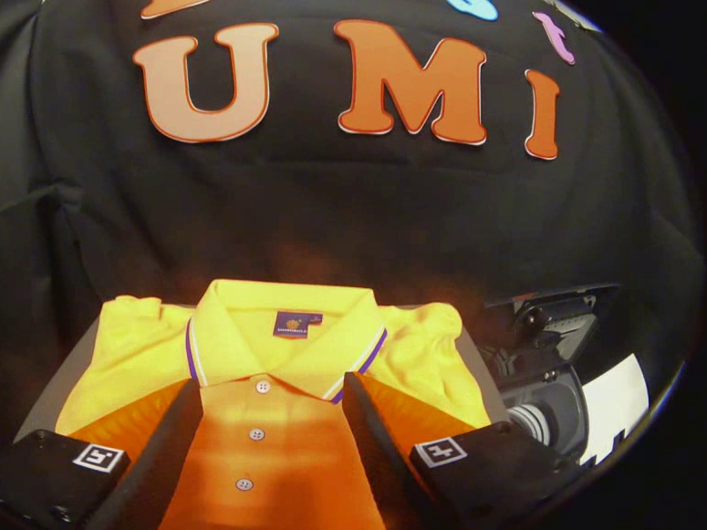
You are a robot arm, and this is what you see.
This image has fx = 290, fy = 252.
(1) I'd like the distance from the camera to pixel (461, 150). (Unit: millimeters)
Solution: The depth is 658 millimeters.
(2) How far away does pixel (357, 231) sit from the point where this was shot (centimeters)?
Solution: 72.0 centimeters, roughly.
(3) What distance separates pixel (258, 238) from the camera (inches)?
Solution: I'd say 26.7 inches.
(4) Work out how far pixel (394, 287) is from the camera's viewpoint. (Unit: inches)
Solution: Looks like 33.1 inches.
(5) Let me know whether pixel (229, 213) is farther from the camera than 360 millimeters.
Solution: Yes.
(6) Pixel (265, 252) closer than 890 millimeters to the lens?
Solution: Yes.
